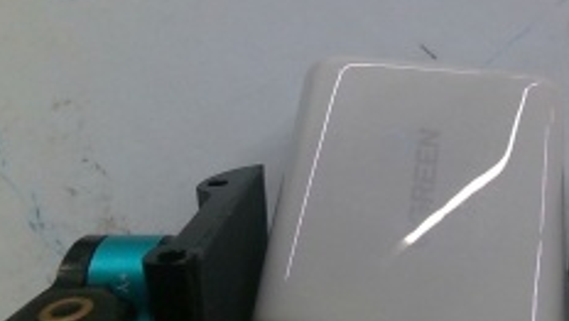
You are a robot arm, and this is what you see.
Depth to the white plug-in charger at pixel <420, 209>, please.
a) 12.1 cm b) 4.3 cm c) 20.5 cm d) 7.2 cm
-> d) 7.2 cm
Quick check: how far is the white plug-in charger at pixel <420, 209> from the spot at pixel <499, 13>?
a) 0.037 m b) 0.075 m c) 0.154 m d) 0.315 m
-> b) 0.075 m
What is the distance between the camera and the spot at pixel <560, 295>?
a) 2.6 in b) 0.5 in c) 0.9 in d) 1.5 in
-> a) 2.6 in
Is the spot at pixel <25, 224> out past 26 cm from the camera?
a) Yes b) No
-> b) No
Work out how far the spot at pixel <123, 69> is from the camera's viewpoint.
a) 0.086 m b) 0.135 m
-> b) 0.135 m
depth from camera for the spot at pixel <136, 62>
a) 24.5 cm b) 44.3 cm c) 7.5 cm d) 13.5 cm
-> d) 13.5 cm
